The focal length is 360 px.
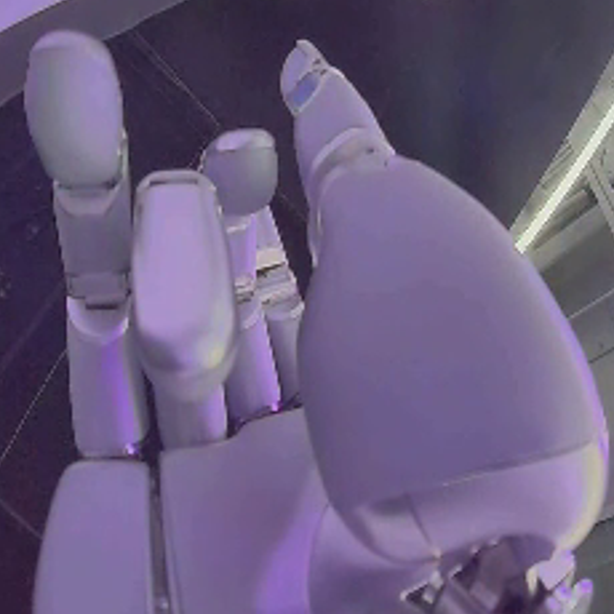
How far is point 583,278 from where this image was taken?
2271mm

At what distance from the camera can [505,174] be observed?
41.41 inches

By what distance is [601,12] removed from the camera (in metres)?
0.723

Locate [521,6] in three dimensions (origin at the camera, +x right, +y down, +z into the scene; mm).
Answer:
(616, -658, 745)

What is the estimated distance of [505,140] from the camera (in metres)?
0.982

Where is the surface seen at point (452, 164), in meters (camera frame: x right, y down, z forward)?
(0.456, -0.346, 1.027)

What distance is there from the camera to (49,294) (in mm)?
628

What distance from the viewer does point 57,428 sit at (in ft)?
2.020

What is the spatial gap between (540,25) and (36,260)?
1378mm

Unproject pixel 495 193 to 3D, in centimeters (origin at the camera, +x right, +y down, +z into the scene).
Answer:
(63.9, -28.6, 109.0)

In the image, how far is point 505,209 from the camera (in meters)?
1.124

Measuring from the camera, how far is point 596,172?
2.047 m

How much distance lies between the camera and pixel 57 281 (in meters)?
0.640
